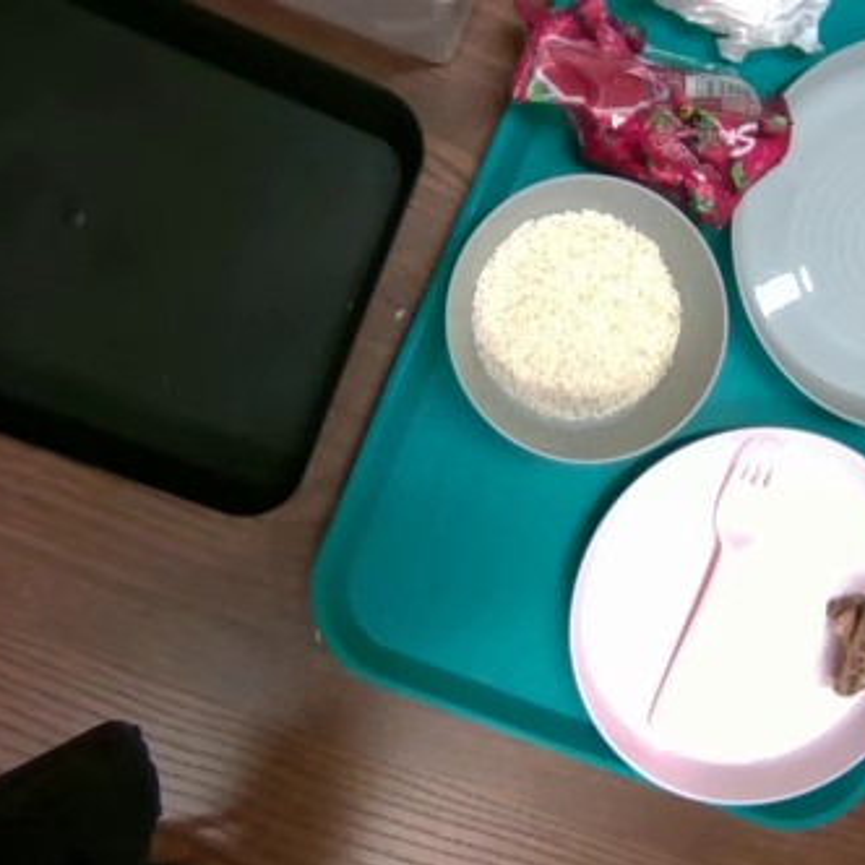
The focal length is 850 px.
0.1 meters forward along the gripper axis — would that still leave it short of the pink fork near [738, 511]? yes
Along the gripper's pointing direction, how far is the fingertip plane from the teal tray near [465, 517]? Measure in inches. The teal tray near [465, 517]: 11.1 inches.
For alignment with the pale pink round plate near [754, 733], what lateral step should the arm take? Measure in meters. About 0.100 meters to the right, I think.
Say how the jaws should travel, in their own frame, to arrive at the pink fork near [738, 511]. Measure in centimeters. In the end effector's own frame, reaching the pink fork near [738, 511] takes a move of 8.9 centimeters to the right, 12.9 centimeters down and 29.5 centimeters forward.
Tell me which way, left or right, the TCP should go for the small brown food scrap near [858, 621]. Right for the small brown food scrap near [858, 621].
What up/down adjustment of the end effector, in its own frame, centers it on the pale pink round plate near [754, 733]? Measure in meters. Move the gripper 0.237 meters down.
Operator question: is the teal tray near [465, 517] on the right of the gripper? no
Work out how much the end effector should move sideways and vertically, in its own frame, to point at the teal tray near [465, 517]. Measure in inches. Move the gripper 1.7 inches to the left and 4.9 inches down.
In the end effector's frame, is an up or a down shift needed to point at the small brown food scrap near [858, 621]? Move the gripper down.
